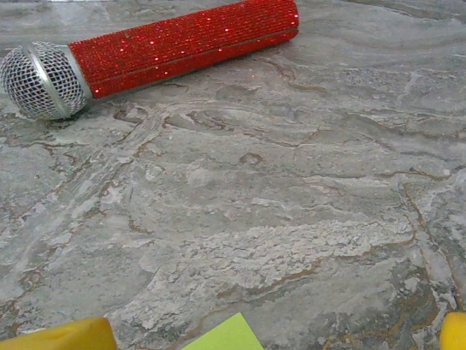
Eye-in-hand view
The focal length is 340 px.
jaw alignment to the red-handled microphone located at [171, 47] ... left by 7.8 cm and up by 7.3 cm
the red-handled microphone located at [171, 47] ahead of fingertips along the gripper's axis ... 20.9 cm
